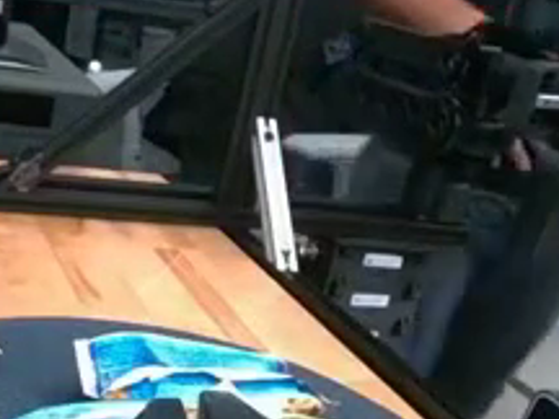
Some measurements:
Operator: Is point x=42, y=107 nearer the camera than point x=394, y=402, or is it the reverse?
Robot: point x=394, y=402
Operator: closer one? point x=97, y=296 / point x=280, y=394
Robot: point x=280, y=394
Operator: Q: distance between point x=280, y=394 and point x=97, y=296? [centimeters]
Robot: ~19.2 cm
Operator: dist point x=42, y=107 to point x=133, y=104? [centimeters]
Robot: ~35.1 cm
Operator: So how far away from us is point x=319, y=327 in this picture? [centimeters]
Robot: ~64.8 cm
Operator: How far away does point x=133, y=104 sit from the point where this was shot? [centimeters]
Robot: ~74.6 cm
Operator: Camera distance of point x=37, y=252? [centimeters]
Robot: ~65.5 cm
